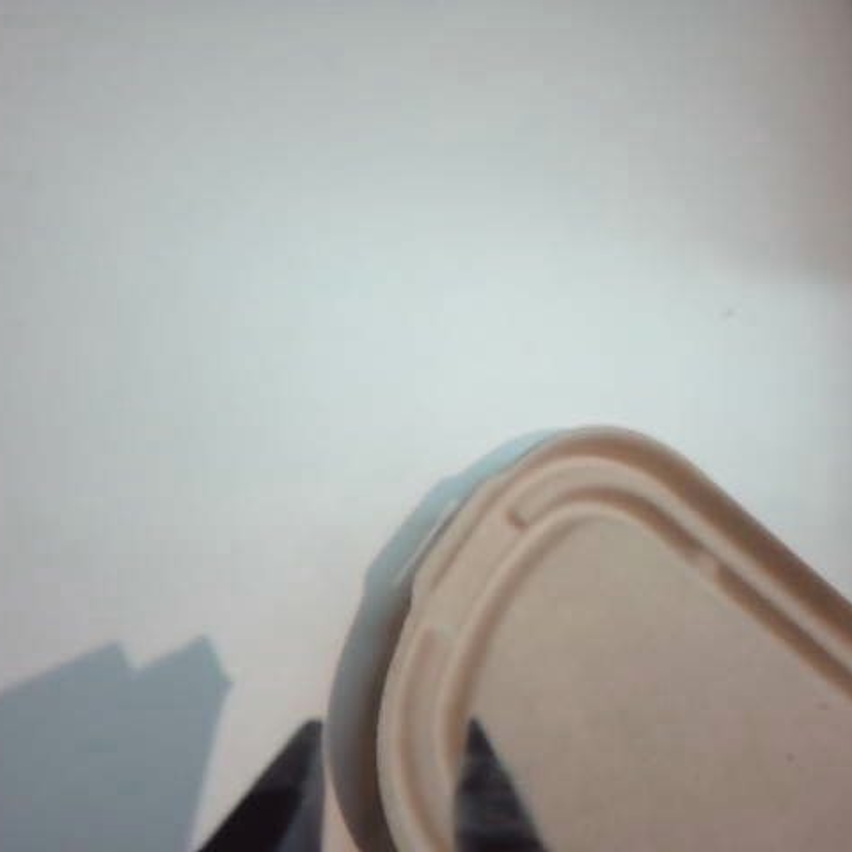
For alignment with the lid near (677, 693), the direction of travel is right.
